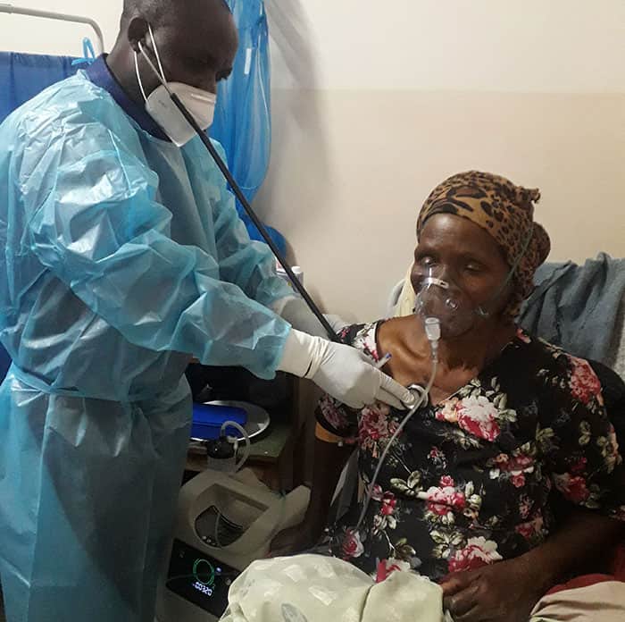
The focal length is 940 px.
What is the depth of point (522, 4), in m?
1.862
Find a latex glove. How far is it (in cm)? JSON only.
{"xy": [341, 372], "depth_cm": 146.7}
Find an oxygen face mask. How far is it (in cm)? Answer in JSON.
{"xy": [447, 304], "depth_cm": 147.2}
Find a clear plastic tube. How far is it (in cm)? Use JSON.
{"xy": [420, 401], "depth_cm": 151.6}
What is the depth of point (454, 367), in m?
1.541
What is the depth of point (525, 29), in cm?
187.6
